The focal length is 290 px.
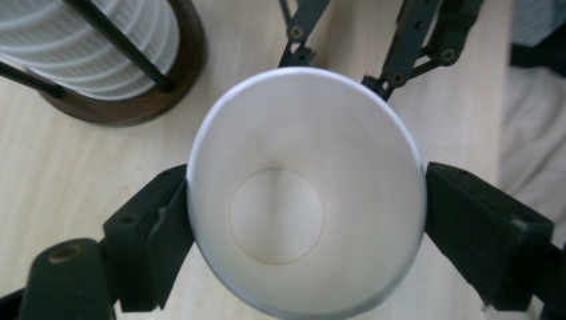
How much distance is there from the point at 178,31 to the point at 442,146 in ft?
0.609

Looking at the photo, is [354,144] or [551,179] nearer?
[354,144]

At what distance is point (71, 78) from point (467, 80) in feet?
0.791

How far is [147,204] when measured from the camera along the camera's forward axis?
0.069m

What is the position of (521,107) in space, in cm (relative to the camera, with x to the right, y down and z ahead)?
(22.1, -4.9, 26.7)

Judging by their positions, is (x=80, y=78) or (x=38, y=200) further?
(x=38, y=200)

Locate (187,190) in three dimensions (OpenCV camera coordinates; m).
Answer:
(-0.027, 0.009, 0.083)

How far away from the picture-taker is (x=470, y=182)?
7.7cm

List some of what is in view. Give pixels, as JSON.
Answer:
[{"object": "cup", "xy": [299, 200]}]

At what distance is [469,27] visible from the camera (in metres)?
0.123

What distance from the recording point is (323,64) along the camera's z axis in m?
0.196

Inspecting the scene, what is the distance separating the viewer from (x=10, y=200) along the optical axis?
0.174m

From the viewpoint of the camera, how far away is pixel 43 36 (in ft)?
0.350

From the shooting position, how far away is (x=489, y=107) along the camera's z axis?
20.0cm

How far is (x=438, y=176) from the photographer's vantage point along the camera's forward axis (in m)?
0.083

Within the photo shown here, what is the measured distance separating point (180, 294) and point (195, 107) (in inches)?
4.58

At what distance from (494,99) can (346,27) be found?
116 millimetres
